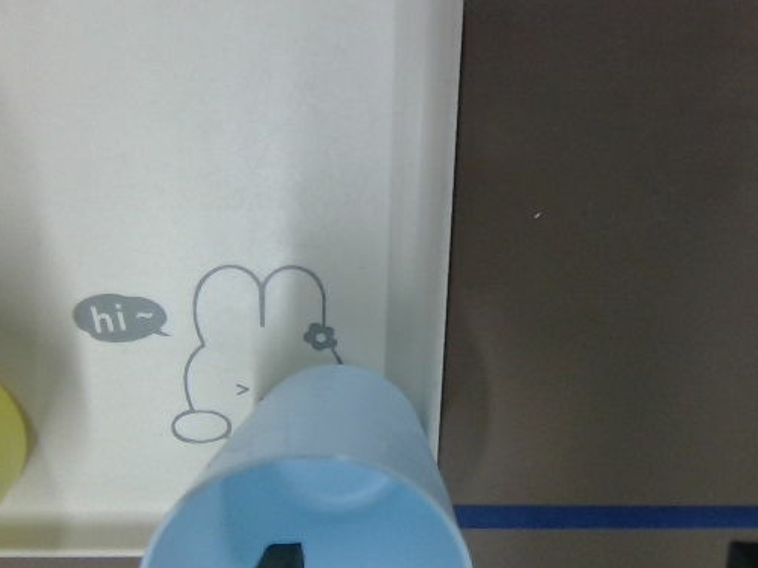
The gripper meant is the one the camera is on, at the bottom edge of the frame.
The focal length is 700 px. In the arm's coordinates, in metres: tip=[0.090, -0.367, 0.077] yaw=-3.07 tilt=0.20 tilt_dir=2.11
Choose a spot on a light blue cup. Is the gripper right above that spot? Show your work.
Light blue cup: at (329, 500)
Spot straight below the gripper: (482, 408)
Gap right in the image ≈ -0.053 m
Gap up in the image ≈ -0.026 m
Image right, in the arm's axes = (cos(yaw), sin(yaw)) = (cos(-3.07), sin(-3.07)) = (-0.997, -0.072)
Image up, in the arm's axes = (-sin(yaw), cos(yaw)) = (0.072, -0.997)
Move = gap right × image right + gap up × image up = -0.053 × (-0.997, -0.072) + (-0.026) × (0.072, -0.997) = (0.051, 0.030) m
Goal = tip + move = (0.090, -0.367) + (0.051, 0.030) = (0.141, -0.337) m
Length of the move = √(0.051² + 0.030²) = 0.059 m
Lined up (within 0.02 m)? 0.059 ≥ 0.02, so no
